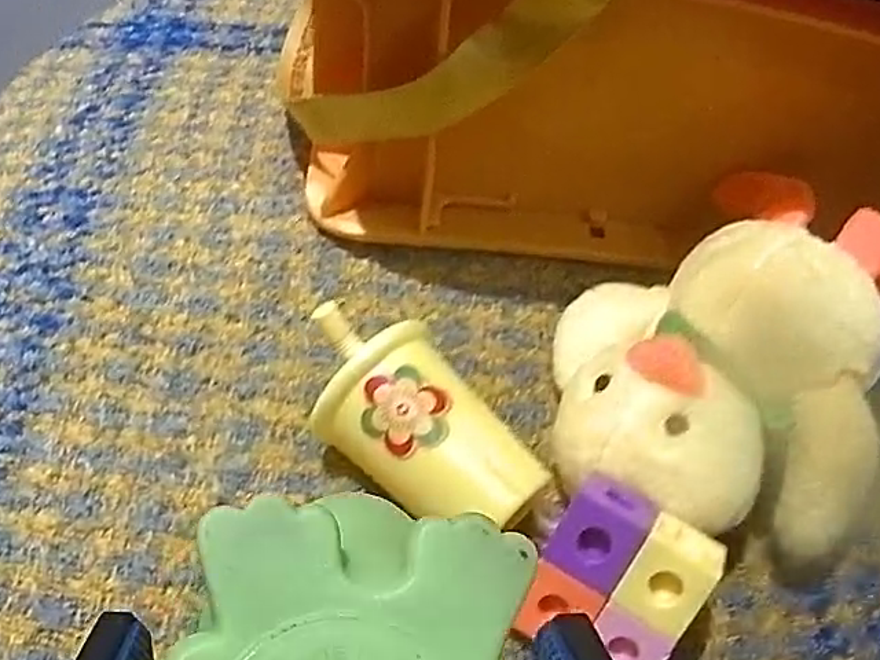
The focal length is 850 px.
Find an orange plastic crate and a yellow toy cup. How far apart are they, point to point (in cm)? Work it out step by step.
Orange plastic crate: at (712, 70), depth ≈ 21.8 cm
Yellow toy cup: at (392, 411), depth ≈ 20.3 cm
Offset in the image plane ≈ 13.8 cm
Depth offset = 21.8 − 20.3 = 1.5 cm
Total distance = √(offset in the image plane² + depth offset²) = √(13.8² + 1.5²) = 13.9 cm
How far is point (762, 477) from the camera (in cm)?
20.4
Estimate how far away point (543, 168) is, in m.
0.261
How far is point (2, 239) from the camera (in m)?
0.278
